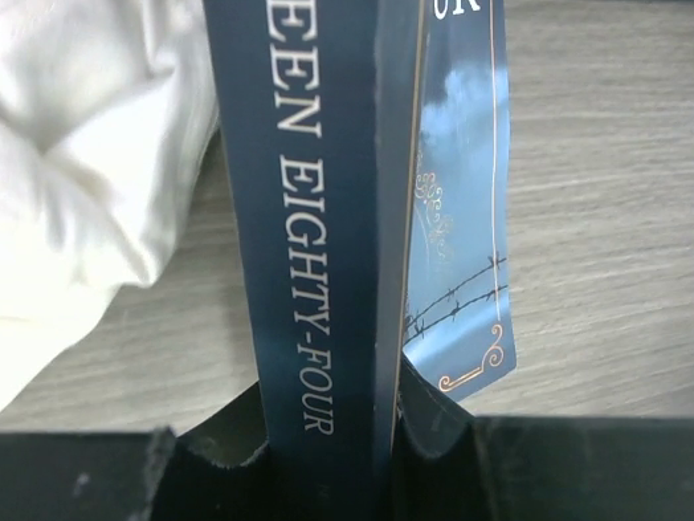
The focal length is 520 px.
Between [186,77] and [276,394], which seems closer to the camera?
[276,394]

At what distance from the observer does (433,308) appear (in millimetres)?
177

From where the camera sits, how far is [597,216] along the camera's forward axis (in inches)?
8.49

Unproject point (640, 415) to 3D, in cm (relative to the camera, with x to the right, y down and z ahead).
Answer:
(15.6, 8.2, 26.8)

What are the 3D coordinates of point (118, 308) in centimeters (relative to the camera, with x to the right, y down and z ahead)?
(-7.5, 1.6, 17.0)

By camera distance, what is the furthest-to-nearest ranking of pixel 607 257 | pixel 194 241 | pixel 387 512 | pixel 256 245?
pixel 607 257, pixel 194 241, pixel 387 512, pixel 256 245

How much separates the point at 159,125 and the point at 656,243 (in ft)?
0.698

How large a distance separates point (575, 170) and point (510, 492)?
0.642 feet

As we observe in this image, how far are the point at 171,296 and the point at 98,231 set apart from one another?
0.047 m

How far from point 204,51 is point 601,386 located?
23.1cm

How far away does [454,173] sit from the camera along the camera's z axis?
0.161 m

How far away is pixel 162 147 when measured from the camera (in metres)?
0.132

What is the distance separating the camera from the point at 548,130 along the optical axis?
7.69 inches

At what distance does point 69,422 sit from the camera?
0.583 feet

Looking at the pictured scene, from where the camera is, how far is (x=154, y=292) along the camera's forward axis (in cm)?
17.2

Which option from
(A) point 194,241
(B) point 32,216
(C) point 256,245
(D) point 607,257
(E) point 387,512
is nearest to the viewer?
(C) point 256,245

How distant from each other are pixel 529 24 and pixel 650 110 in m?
0.068

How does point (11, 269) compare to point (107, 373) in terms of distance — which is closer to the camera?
point (11, 269)

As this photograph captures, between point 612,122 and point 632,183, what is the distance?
3.0 centimetres

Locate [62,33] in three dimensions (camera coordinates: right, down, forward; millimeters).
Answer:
(-68, -54, 126)

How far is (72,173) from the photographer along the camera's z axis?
0.133m

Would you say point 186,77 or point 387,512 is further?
point 186,77

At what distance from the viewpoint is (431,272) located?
0.171 meters
